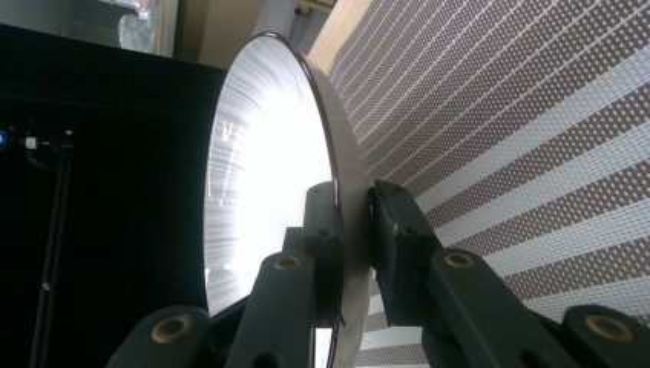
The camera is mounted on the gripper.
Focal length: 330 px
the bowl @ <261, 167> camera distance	21.8 cm
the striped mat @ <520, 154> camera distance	14.7 cm
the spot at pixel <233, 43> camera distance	159.5 cm
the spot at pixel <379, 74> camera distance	23.7 cm
